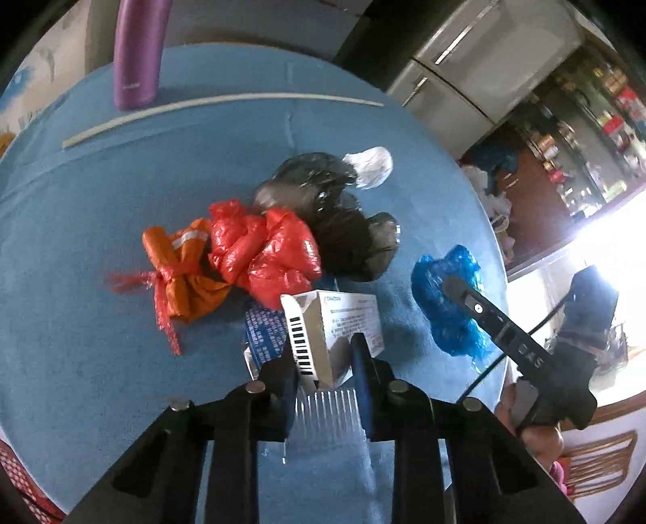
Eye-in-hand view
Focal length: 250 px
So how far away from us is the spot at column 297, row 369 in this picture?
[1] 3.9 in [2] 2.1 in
1

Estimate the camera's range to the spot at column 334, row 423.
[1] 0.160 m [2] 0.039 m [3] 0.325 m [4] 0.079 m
1

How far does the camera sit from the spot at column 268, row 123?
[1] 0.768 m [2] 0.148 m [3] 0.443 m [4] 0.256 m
4

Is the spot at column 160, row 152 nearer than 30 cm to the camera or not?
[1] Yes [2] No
1

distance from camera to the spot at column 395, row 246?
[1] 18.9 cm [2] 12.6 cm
1

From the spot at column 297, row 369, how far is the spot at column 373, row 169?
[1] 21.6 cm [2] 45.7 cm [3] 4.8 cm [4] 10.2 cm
1

